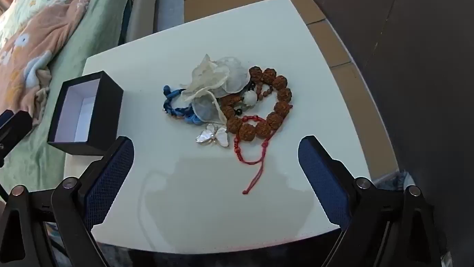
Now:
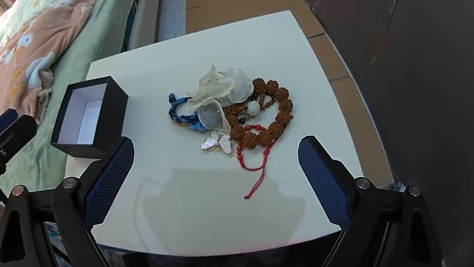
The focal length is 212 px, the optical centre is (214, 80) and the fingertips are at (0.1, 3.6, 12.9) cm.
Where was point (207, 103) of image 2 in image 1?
[201, 95]
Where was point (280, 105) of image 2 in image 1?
[279, 94]
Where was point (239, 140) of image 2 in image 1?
[236, 133]
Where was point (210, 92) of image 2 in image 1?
[204, 83]
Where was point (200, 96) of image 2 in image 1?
[195, 87]
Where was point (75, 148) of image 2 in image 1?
[73, 146]
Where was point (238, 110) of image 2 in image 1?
[234, 101]
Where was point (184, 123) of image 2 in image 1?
[178, 116]
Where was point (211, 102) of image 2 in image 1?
[205, 94]
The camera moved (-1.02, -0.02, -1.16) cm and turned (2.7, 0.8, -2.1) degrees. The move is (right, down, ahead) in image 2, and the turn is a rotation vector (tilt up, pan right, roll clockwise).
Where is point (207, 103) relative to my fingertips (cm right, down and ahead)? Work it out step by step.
Same point in image 1: (201, 95)
Lens distortion: small
Without the rotation = (201, 95) rotated by (-2.7, -0.8, 2.1) degrees = (197, 105)
Disparity in x = 197 − 207 = -10 px
Pixels from centre = 197 − 214 = -17 px
Depth = (focal length × move right − pixels from centre × move ahead) ÷ disparity = (212 × (-1.02) − (-17) × (-1.16)) ÷ (-10) = (-216.24 − 19.72) ÷ (-10) = -235.96 ÷ (-10) = 23.6 cm
Right of the camera = (x − centre x) × depth ÷ focal length = (207 − 214) × 23.6 ÷ 212 = -0.8 cm
Down from the camera = (y − centre y) × depth ÷ focal length = (103 − 80) × 23.6 ÷ 212 = 2.6 cm
Offset = (right, down, depth) − fingertips = (-0.8, 2.6, 23.6) − (0.1, 3.6, 12.9) = (-0.9, -1.0, 10.7) cm
Would closing now pinch that exact spot? no
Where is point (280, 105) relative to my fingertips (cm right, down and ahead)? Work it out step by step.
Same point in image 1: (279, 94)
Lens distortion: small
Without the rotation = (279, 94) rotated by (-2.7, -0.8, 2.1) degrees = (275, 106)
Disparity in x = 275 − 280 = -5 px, too small to triangulate
Estimated depth ≈ 25.3 cm
Right of the camera ≈ 8.2 cm
Down from the camera ≈ 3.2 cm
Offset = (right, down, depth) − fingertips = (8.2, 3.2, 25.3) − (0.1, 3.6, 12.9) = (8.1, -0.4, 12.4) cm
Would closing now pinch that exact spot? no
